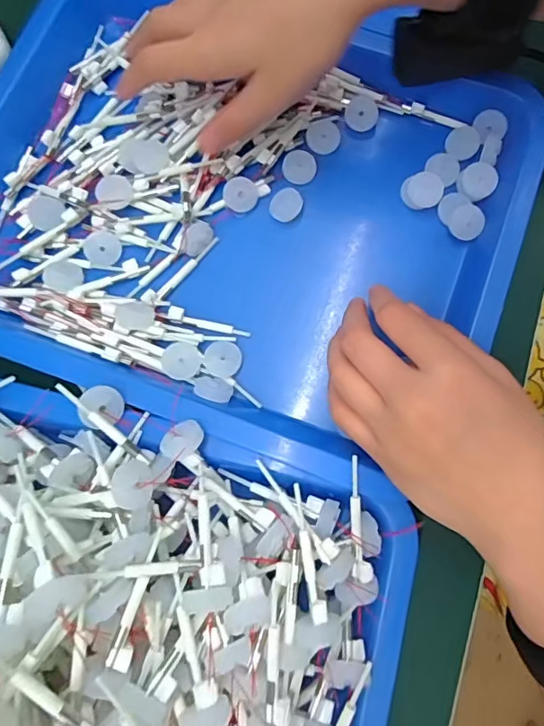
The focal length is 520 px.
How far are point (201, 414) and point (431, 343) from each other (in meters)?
0.123

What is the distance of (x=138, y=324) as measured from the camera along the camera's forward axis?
30.2cm

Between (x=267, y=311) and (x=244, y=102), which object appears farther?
(x=267, y=311)

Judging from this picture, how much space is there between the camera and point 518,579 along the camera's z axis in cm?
23.2

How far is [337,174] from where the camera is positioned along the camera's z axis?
321 mm

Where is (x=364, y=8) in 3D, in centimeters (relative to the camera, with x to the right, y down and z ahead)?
(4.1, -15.7, 21.1)

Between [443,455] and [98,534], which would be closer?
[443,455]

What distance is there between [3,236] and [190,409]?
17.0 centimetres

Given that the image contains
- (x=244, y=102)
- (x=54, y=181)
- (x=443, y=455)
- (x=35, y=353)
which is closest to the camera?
(x=443, y=455)

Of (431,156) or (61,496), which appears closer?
(61,496)

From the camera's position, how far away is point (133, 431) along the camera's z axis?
0.914 ft

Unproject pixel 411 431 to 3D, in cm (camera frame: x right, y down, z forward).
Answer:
(6.4, 2.8, 23.1)

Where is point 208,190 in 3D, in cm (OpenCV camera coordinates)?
(-3.7, -11.0, 32.0)

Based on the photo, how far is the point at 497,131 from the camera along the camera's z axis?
11.66 inches

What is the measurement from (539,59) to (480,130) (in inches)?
2.06

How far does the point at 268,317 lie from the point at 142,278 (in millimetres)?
80

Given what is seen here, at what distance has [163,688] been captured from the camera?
0.228 metres

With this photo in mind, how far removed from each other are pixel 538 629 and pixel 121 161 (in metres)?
0.345

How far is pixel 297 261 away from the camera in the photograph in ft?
1.033

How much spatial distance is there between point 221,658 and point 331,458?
0.316 ft

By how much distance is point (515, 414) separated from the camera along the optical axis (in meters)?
0.223

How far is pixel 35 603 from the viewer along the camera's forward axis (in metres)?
0.214

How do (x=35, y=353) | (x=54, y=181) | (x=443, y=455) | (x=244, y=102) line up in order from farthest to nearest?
1. (x=54, y=181)
2. (x=35, y=353)
3. (x=244, y=102)
4. (x=443, y=455)
